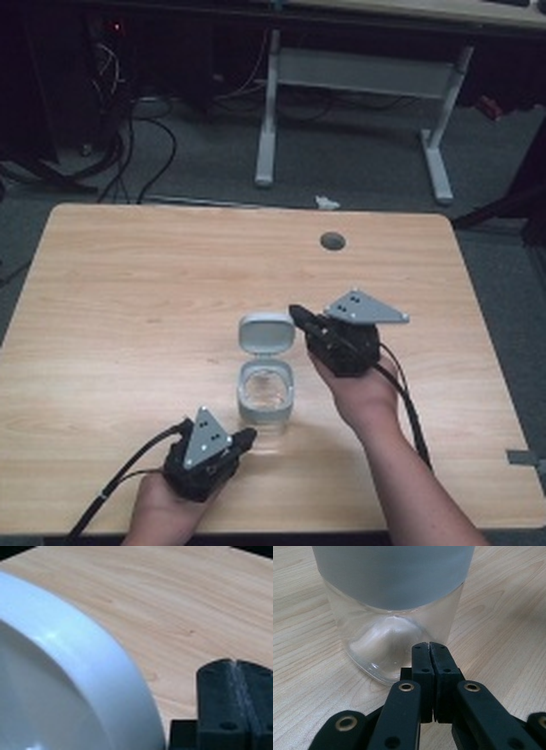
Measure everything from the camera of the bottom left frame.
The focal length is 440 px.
Operator: Please report how much more distance separates the camera from the point at [100, 599] than from the point at [259, 740]. Reply in plain English.
Robot: The offset in depth of the point at [100, 599] relative to the point at [259, 740] is 379 millimeters.
Operator: Find the distance between the point at [122, 599] and the camera. Reply in plain English.
Robot: The estimated depth of the point at [122, 599] from the camera is 450 millimeters.
Operator: depth of the point at [241, 601]
Reply in plain English.
Robot: In camera coordinates, the point at [241, 601] has a depth of 424 millimeters.
Operator: So how far away from us is the point at [211, 595] in this picture? Reply in plain English.
Robot: In this image, the depth of the point at [211, 595] is roughly 438 millimeters.
Operator: Please report the distance between the lens and the point at [83, 607]. Reply in plain English.
Robot: The depth at the point at [83, 607] is 443 millimeters.
Operator: Tell me the distance from the viewpoint to the point at [130, 605]. Reply in plain English.
Robot: The distance from the camera to the point at [130, 605] is 439 millimeters.
Operator: Please compute the straight-line distance between the point at [241, 601] and the point at [259, 740]. Reply in plain English.
Robot: Taking depth into account, the point at [241, 601] and the point at [259, 740] are 364 millimeters apart.
